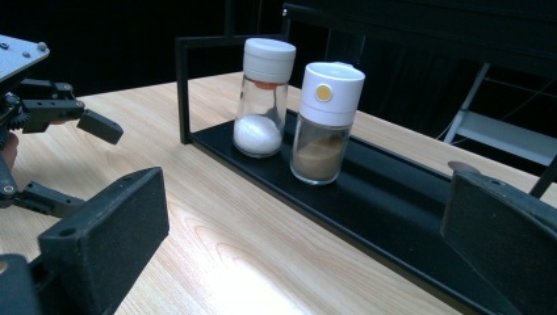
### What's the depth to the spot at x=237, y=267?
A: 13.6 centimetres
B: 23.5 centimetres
B: 23.5 centimetres

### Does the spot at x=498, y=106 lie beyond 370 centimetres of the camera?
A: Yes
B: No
B: No

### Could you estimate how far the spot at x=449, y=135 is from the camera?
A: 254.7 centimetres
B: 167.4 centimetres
B: 167.4 centimetres

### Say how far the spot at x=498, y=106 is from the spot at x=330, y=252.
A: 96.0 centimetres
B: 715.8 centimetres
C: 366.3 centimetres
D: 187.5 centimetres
D: 187.5 centimetres

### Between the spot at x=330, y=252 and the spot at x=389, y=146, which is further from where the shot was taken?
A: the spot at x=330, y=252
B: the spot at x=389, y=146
B: the spot at x=389, y=146

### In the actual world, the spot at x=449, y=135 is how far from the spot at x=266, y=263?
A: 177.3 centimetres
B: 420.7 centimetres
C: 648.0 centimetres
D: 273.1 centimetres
A: 177.3 centimetres

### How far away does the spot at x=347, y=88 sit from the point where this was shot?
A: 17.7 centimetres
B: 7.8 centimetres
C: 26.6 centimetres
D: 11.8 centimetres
C: 26.6 centimetres

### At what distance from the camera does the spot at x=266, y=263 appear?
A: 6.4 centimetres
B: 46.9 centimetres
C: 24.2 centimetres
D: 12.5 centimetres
C: 24.2 centimetres

